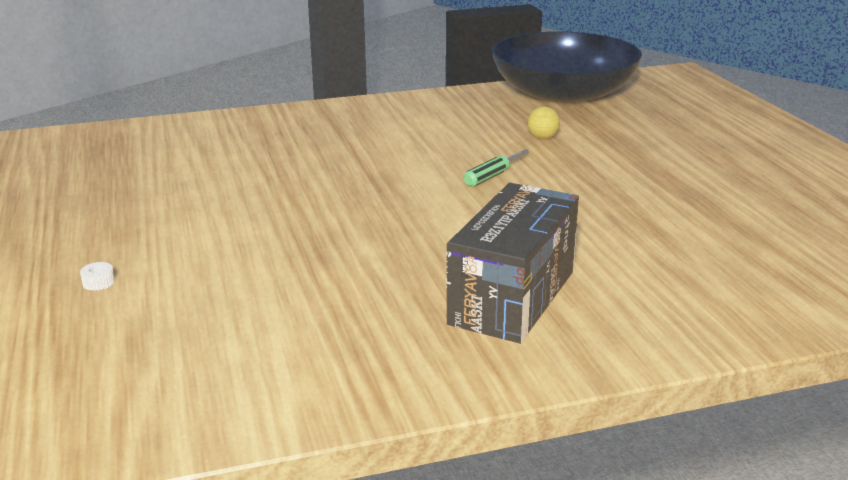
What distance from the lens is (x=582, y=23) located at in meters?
4.803

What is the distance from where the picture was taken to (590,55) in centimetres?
133.5

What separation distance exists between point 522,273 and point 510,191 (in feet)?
0.400

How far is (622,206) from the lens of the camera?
38.00 inches

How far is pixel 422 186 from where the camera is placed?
3.321 ft

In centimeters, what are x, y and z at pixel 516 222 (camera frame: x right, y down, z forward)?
(7.4, -1.4, 76.3)

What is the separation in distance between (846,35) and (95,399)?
3.941 metres

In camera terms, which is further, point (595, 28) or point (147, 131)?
point (595, 28)

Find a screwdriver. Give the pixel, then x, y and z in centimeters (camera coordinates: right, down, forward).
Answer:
(490,169), at (7.1, -7.5, 101.7)

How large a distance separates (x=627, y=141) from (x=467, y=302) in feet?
1.504

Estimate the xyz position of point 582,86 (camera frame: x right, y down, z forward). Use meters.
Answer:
(0.197, -0.191, 1.187)

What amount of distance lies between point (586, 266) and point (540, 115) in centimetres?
30.7

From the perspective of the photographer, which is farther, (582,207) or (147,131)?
(147,131)

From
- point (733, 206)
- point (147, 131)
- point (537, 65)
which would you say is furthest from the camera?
point (537, 65)

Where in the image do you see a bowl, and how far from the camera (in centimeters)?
(566, 58), 134.4 centimeters

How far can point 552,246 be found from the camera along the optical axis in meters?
0.768

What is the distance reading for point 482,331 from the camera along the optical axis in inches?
29.69

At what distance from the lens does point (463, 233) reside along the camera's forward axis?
747mm

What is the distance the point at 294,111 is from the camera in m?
1.224
